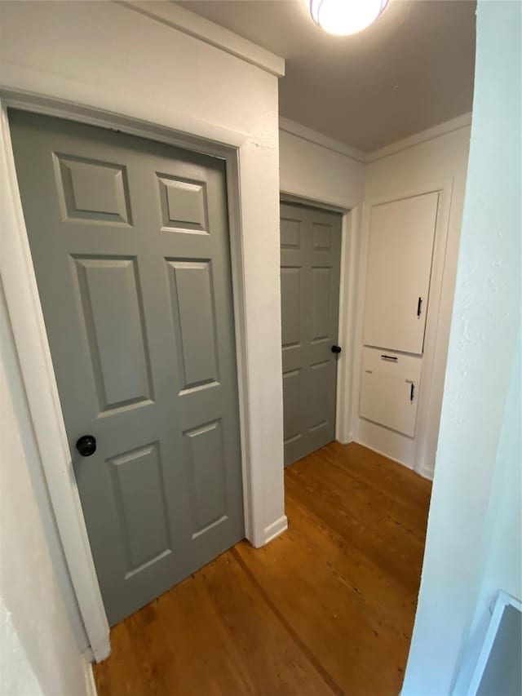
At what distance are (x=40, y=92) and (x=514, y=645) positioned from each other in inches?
73.8

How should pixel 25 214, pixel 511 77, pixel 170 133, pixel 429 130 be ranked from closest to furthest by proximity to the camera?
pixel 511 77
pixel 25 214
pixel 170 133
pixel 429 130

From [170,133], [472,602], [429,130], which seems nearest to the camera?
[472,602]

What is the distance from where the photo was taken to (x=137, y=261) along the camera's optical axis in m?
1.06

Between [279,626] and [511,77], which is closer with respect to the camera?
[511,77]

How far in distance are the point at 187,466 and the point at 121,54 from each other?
158cm

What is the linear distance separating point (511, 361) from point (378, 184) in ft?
6.59

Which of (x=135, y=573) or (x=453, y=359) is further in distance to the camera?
(x=135, y=573)

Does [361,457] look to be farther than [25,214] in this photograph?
Yes

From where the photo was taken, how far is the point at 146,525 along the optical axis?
4.04 ft

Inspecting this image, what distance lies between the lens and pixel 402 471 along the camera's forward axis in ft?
7.19

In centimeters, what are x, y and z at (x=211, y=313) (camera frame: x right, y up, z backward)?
(-23, 16, -128)

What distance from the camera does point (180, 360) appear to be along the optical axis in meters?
1.23

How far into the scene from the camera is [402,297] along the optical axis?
207 centimetres

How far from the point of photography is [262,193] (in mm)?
1231

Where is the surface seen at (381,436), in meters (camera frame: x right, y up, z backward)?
(1.03, -0.76, -2.38)

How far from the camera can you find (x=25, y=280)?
32.0 inches

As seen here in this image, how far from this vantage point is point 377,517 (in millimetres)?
1756

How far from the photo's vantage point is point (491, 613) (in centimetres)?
72

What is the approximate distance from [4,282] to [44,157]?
1.39ft

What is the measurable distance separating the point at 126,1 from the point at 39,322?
3.45 feet

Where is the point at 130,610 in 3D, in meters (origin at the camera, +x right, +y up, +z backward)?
(-0.59, -1.18, -1.25)

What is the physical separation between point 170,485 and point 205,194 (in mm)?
1299
